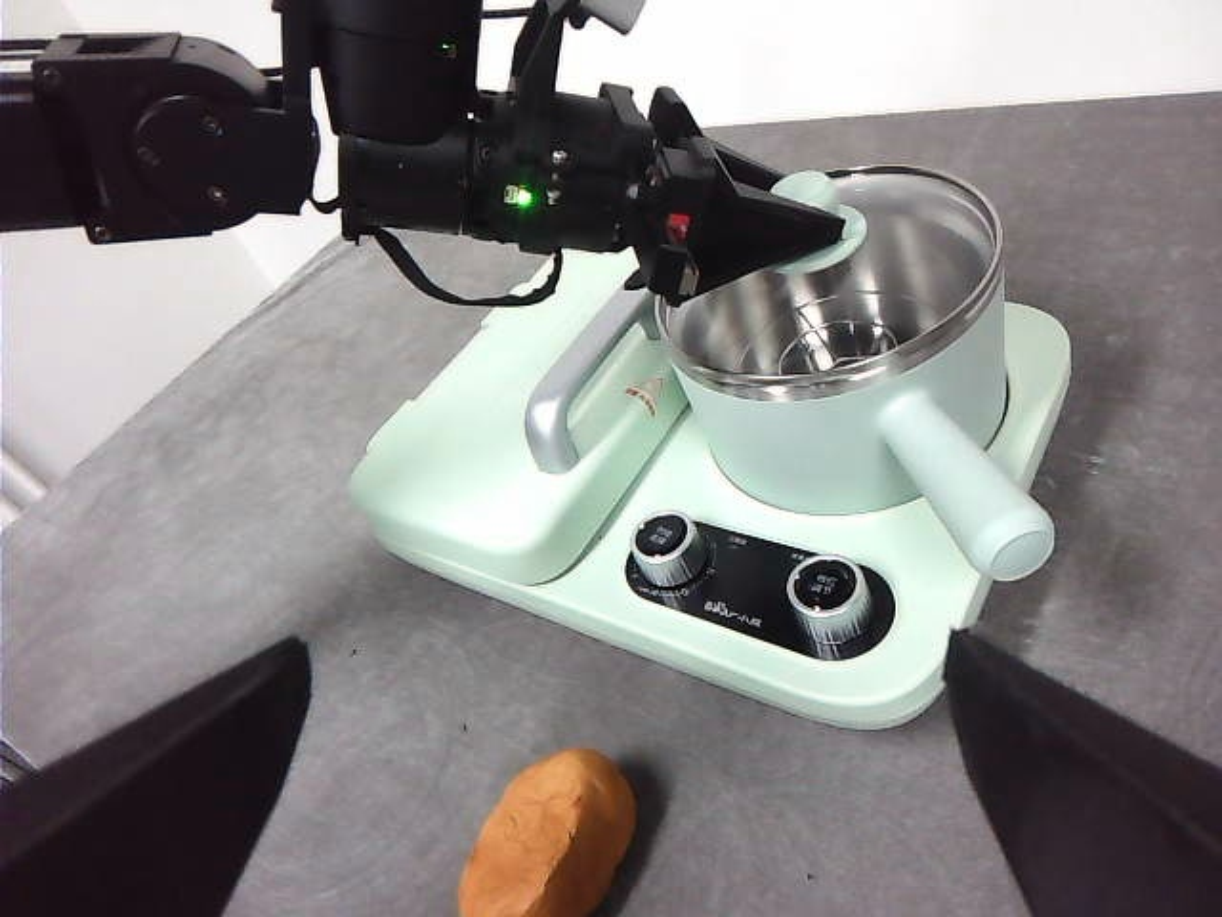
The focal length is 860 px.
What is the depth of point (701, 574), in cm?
41.5
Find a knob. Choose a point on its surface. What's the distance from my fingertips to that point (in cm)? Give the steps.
Where the fingertips would meet: at (633, 662), depth ≈ 12.3 cm
Knob: at (669, 543), depth ≈ 41.5 cm
Ahead = object depth - fingertip depth = 41.5 - 12.3 = 29.2 cm
Right of the fingertips ≈ 2.0 cm
Down from the fingertips ≈ 1.3 cm
Straight-line distance = sqrt(ahead^2 + right^2 + down^2) = sqrt(29.2^2 + 2.0^2 + 1.3^2) = 29.3 cm
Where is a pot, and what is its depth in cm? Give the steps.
Position in the image: (846, 383)
Opposite edges: (695, 414), (1004, 361)
Size in the image = sqrt((1004 - 695)^2 + (414 - 361)^2) = 314 px
True size ≈ 14.0 cm
Depth = focal length * true size / size in the image = 860 * 14.0 / 314 = 38.3 cm
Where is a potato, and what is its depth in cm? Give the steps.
Position in the image: (558, 831)
Opposite edges: (489, 815), (613, 871)
Size in the image = sqrt((613 - 489)^2 + (871 - 815)^2) = 136 px
True size ≈ 5.9 cm
Depth = focal length * true size / size in the image = 860 * 5.9 / 136 = 37.3 cm
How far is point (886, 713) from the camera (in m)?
0.35
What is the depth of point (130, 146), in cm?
29.4
